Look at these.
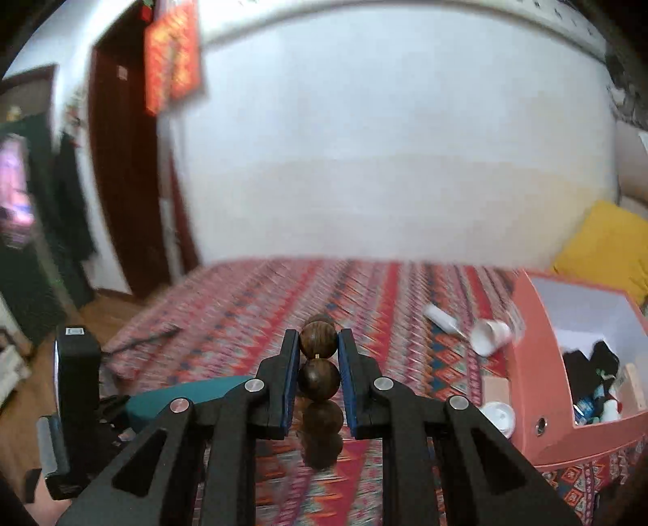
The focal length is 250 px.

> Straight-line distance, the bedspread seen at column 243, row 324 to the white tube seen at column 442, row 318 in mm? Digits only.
411
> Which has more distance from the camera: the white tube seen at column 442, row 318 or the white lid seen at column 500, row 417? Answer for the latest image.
white tube
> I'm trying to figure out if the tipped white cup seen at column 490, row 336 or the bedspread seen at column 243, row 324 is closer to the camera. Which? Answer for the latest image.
tipped white cup
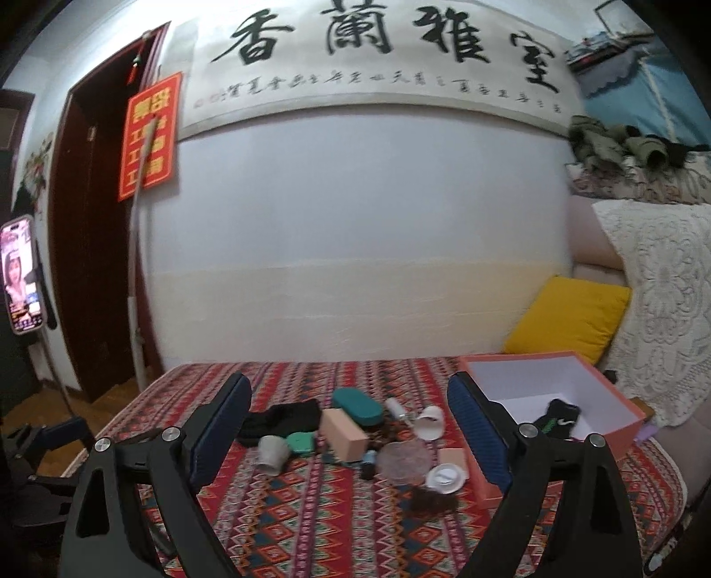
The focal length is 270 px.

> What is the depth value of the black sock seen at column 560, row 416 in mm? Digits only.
463
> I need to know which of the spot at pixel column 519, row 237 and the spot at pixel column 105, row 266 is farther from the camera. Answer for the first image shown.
spot at pixel column 105, row 266
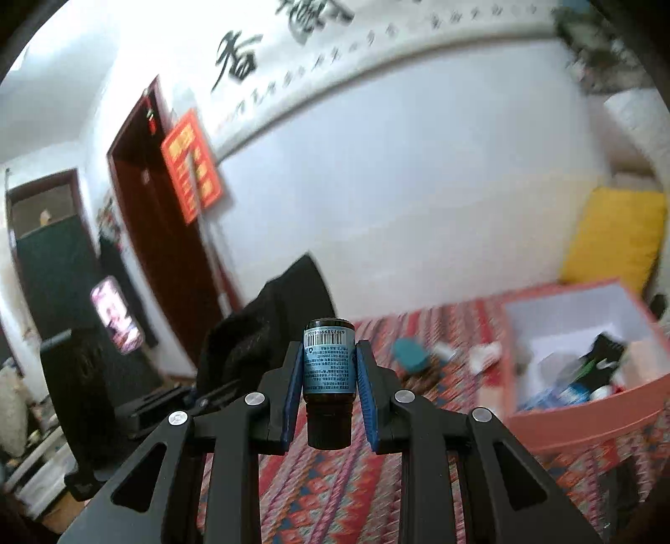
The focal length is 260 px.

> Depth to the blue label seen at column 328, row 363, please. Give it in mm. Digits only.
106
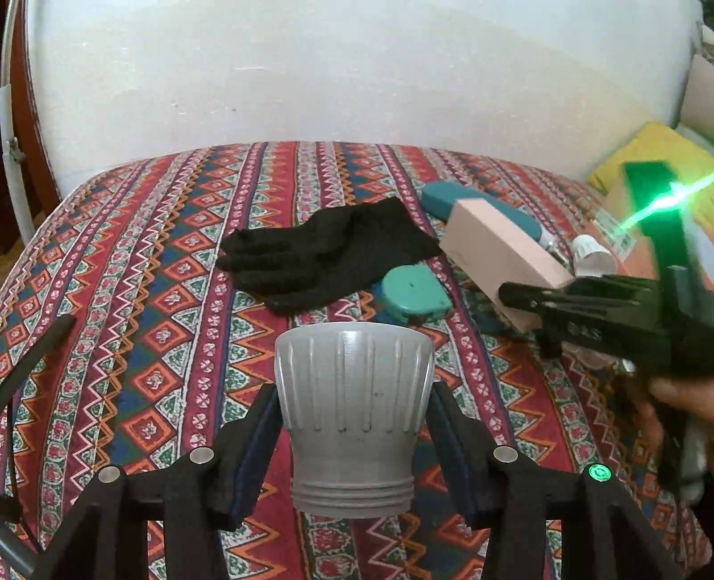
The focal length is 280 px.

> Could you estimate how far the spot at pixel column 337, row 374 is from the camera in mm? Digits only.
87
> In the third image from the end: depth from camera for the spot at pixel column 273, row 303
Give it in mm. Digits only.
901
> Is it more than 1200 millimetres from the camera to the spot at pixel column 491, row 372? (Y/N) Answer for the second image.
N
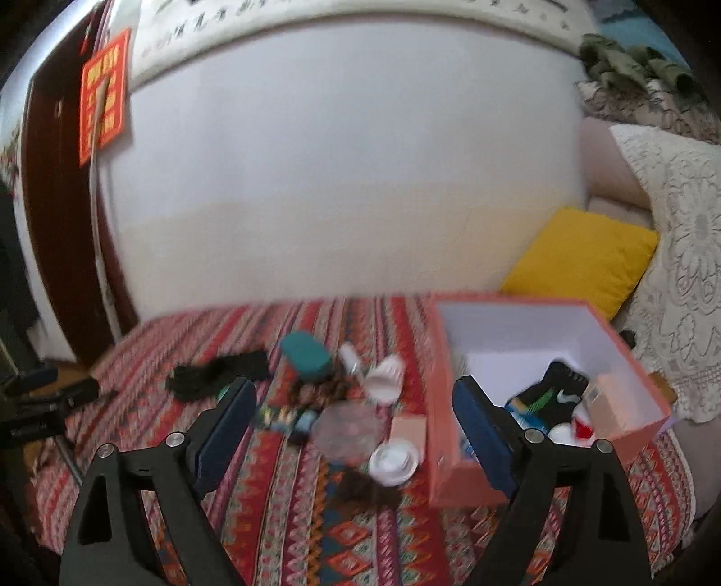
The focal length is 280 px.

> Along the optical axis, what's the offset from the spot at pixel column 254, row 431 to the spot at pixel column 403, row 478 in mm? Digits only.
-90
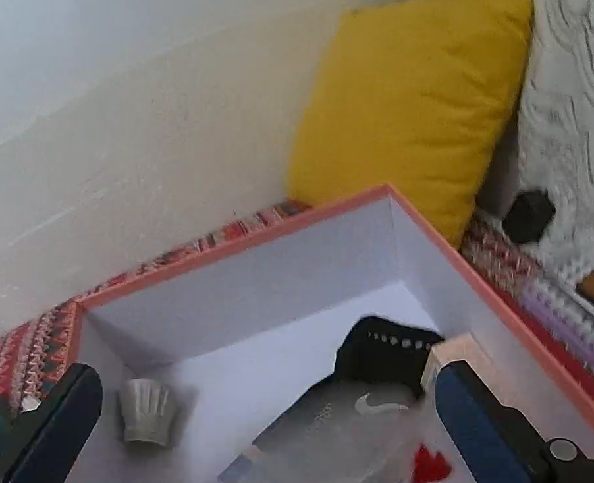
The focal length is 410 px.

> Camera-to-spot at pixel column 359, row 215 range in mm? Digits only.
423
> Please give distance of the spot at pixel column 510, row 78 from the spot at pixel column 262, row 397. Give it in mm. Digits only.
467
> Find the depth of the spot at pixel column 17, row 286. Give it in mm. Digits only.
649
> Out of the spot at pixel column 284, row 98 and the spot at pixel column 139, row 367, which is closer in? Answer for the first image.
spot at pixel column 139, row 367
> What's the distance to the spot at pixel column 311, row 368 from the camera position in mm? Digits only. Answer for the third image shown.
107
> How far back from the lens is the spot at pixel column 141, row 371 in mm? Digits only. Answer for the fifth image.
537
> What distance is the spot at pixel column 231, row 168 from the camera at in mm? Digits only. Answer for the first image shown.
782
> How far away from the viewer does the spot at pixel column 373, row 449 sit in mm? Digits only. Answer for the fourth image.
83
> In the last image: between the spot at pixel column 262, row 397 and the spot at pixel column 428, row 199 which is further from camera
spot at pixel column 428, row 199
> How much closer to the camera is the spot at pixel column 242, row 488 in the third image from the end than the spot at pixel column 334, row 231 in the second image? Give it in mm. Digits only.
793
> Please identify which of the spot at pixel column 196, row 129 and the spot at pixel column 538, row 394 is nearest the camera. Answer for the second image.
spot at pixel column 538, row 394
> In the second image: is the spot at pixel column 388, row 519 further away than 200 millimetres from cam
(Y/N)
Y
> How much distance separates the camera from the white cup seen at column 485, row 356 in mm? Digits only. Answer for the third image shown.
480
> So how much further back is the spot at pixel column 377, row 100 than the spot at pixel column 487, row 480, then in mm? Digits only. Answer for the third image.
654
